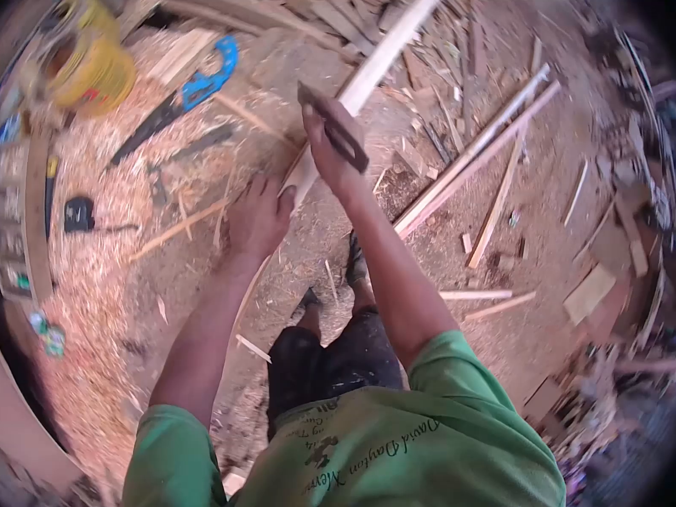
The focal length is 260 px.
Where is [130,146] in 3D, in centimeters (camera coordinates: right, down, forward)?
(-40.8, -22.1, 36.5)

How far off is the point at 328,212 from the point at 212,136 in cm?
26.8

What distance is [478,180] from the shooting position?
1.32 meters

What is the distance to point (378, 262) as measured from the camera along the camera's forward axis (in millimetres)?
344

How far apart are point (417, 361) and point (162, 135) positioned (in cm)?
58.3

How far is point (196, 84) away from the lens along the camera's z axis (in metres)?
0.37

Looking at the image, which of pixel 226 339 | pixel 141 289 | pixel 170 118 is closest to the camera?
pixel 226 339

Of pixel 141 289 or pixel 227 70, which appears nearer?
pixel 227 70

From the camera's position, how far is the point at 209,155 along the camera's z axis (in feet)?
1.34

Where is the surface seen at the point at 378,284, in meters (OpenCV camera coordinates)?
(0.055, 0.042, 0.352)

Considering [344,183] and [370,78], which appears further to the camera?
[370,78]

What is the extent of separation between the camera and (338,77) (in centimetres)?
42.5

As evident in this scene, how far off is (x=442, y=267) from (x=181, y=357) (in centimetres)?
137.9

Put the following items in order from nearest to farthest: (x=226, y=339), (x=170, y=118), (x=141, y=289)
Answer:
(x=226, y=339), (x=170, y=118), (x=141, y=289)

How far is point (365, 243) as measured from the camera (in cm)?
35.2

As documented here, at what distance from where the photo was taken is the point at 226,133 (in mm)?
408

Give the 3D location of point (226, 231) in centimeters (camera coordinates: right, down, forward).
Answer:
(-20.6, -4.2, 45.2)

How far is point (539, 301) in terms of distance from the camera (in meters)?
1.56

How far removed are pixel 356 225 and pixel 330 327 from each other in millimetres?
1033

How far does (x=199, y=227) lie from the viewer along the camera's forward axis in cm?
43.6

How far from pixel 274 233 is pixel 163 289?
278mm

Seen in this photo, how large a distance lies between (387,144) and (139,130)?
510mm

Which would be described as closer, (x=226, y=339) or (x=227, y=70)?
(x=226, y=339)
